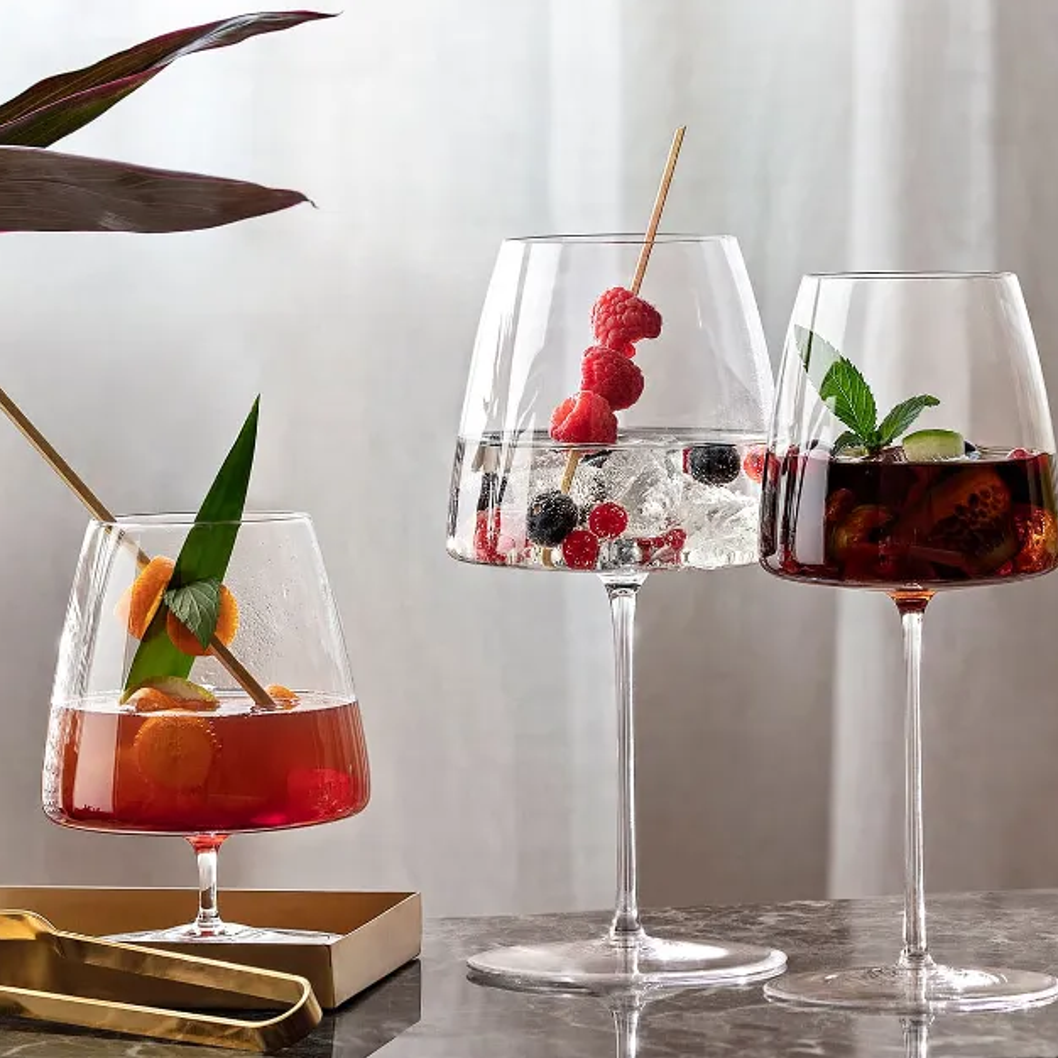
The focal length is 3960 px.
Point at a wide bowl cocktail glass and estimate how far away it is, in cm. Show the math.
Position in the image: (614, 506)
Edge pixels: (614, 235), (619, 987)
Apparent size = sqrt((619 - 614)**2 + (987 - 235)**2) = 752 px
Physical size ~ 22.9 cm
Depth = focal length * physical size / apparent size = 3960 * 22.9 / 752 = 120.6 cm
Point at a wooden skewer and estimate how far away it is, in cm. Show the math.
Position in the image: (643, 262)
Edge pixels: (561, 492), (687, 127)
Apparent size = sqrt((687 - 561)**2 + (492 - 127)**2) = 386 px
Physical size ~ 11.5 cm
Depth = focal length * physical size / apparent size = 3960 * 11.5 / 386 = 118.0 cm
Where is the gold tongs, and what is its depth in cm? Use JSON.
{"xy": [136, 1014], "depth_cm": 114.8}
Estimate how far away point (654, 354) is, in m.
1.21
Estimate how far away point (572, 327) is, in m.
1.20
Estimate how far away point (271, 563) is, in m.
1.20
